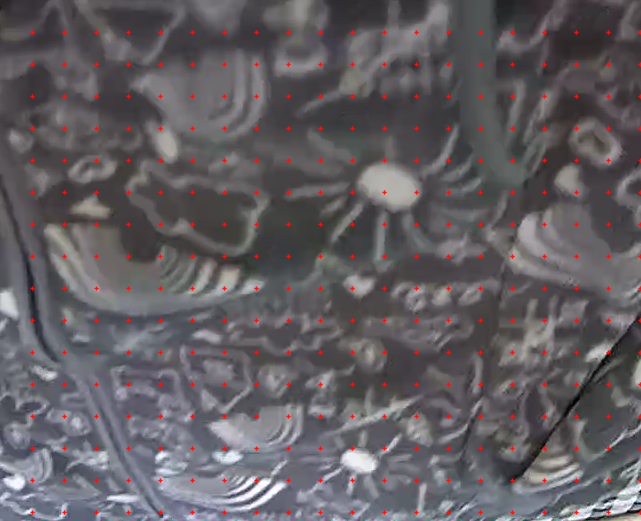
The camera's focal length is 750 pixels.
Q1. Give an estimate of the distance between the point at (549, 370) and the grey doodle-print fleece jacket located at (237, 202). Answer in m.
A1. 0.128

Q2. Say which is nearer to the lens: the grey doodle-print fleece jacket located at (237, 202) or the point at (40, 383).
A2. grey doodle-print fleece jacket located at (237, 202)

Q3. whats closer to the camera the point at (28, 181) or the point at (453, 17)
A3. point at (453, 17)

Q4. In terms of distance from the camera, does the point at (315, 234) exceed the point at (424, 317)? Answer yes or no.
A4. No

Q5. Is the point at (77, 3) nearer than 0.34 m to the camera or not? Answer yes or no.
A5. Yes

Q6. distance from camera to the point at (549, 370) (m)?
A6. 0.254

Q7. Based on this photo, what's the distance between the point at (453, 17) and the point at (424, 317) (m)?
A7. 0.128

